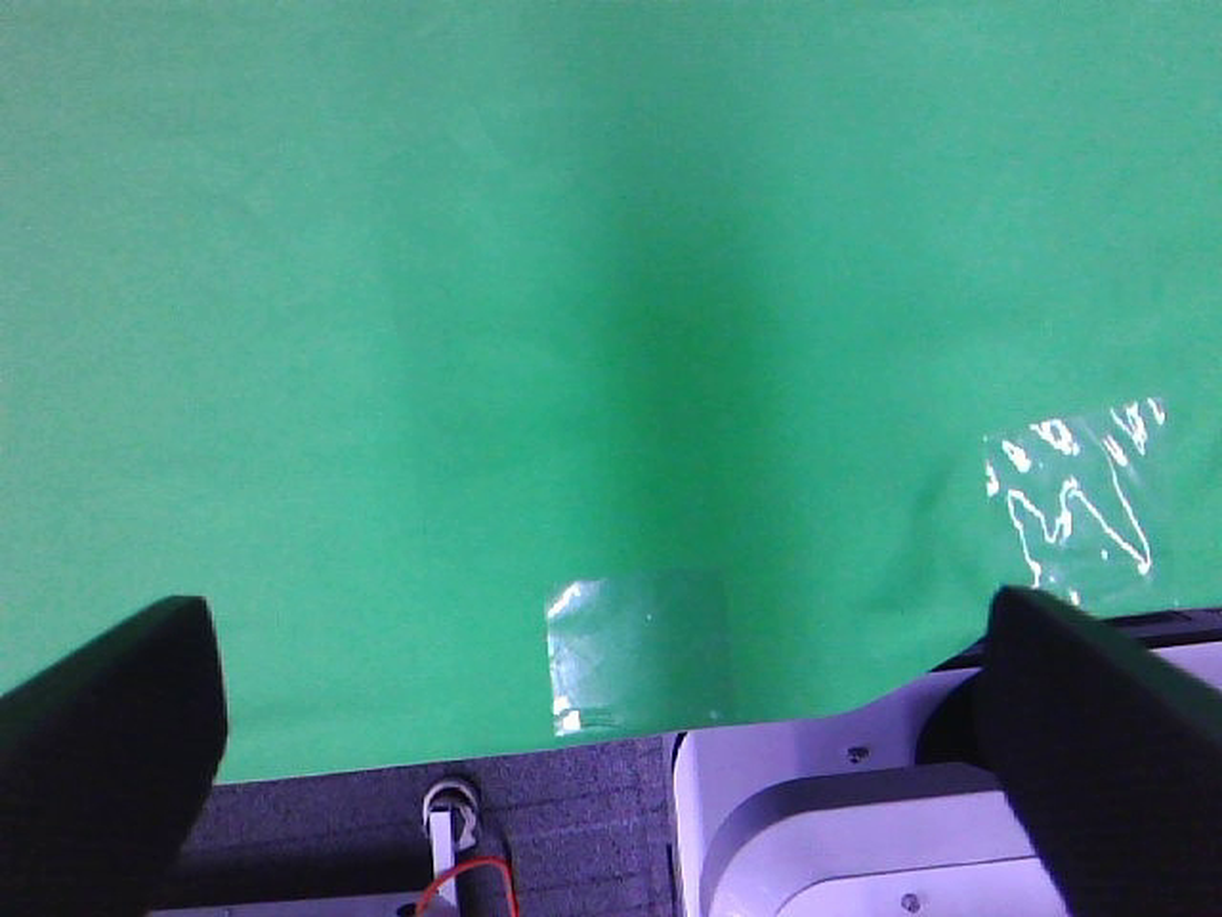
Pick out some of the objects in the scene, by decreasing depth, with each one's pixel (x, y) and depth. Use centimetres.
clear plastic bag: [636, 652], 32.6 cm
clear plastic bag: [1079, 495], 32.3 cm

